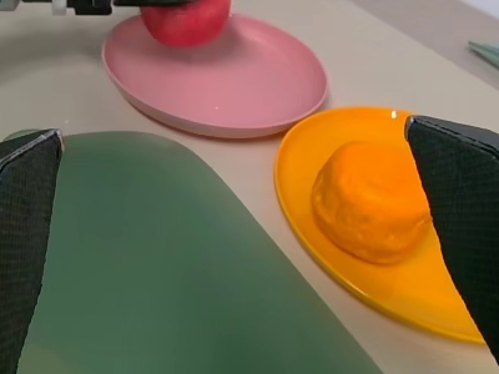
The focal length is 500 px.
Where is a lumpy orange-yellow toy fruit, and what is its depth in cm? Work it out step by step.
Location: (368, 196)
Opposite edges: (370, 143), (370, 261)
Apparent size = 261 − 143 = 118 px
Real size ≈ 6.8 cm
Depth = focal length × real size / apparent size = 500 × 6.8 / 118 = 28.8 cm
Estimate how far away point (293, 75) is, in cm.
44.6
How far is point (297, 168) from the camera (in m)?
0.344
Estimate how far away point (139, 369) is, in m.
0.224
